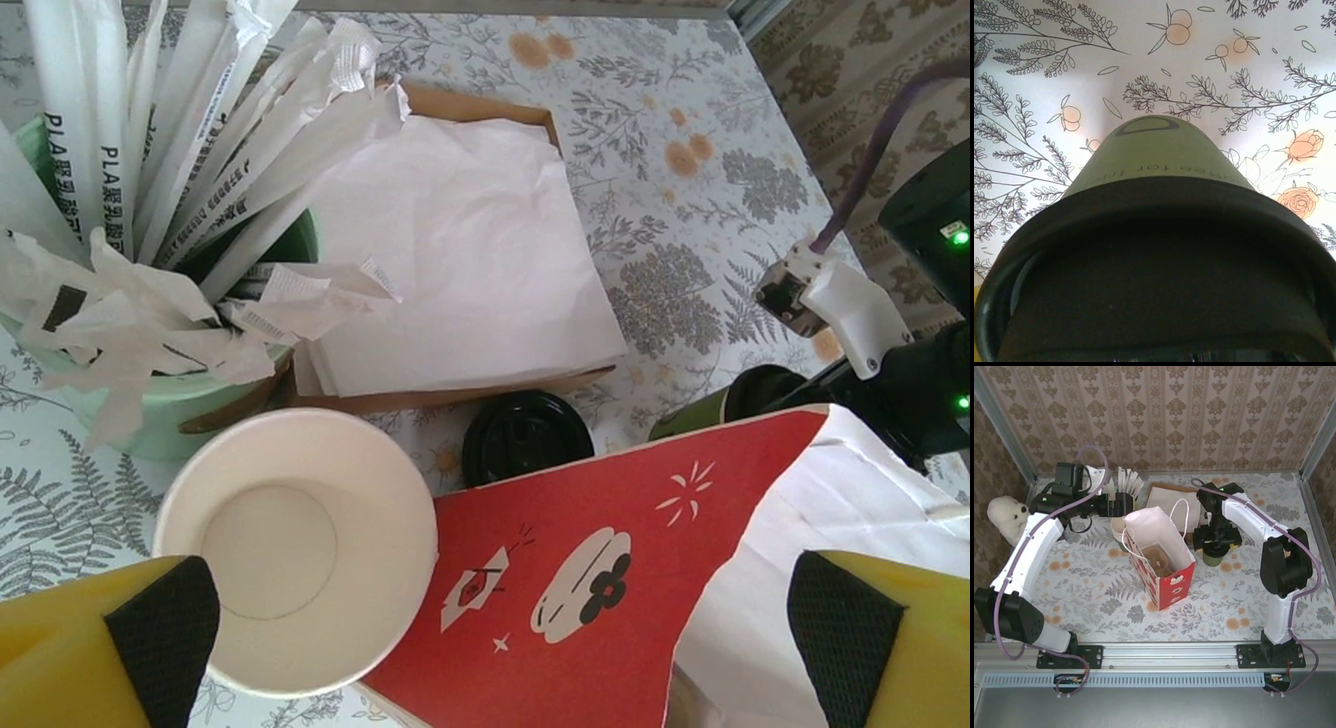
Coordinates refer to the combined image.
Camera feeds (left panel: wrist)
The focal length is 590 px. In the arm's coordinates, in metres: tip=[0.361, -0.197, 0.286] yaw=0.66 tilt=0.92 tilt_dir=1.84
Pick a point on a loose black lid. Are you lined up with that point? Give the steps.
Loose black lid: pixel (524, 435)
Going straight down, the gripper lands at: (297, 595)
Error right in the picture ≈ 0.134 m
Error up in the picture ≈ 0.094 m
Picture right, in the arm's axes = (cos(yaw), sin(yaw)) = (cos(0.66), sin(0.66)) = (0.790, 0.613)
Picture up, in the arm's axes = (-sin(yaw), cos(yaw)) = (-0.613, 0.790)
Move = error right × picture right + error up × picture up = 0.134 × (0.790, 0.613) + 0.094 × (-0.613, 0.790) = (0.048, 0.156) m
New position = tip + move = (0.361, -0.197) + (0.048, 0.156) = (0.409, -0.041) m
Length of the move = √(0.048² + 0.156²) = 0.163 m
Lined up (within 0.02 m)? 0.163 ≥ 0.02, so no
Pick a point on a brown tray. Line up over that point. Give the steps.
Brown tray: pixel (482, 105)
Going straight down, the gripper lands at: (297, 595)
Error right in the picture ≈ 0.093 m
Error up in the picture ≈ 0.325 m
Picture right, in the arm's axes = (cos(yaw), sin(yaw)) = (cos(0.66), sin(0.66)) = (0.790, 0.613)
Picture up, in the arm's axes = (-sin(yaw), cos(yaw)) = (-0.613, 0.790)
Move = error right × picture right + error up × picture up = 0.093 × (0.790, 0.613) + 0.325 × (-0.613, 0.790) = (-0.126, 0.314) m
New position = tip + move = (0.361, -0.197) + (-0.126, 0.314) = (0.235, 0.117) m
Length of the move = √((-0.126)² + 0.314²) = 0.338 m
Lined up before moving (within 0.02 m)? 0.338 ≥ 0.02, so no
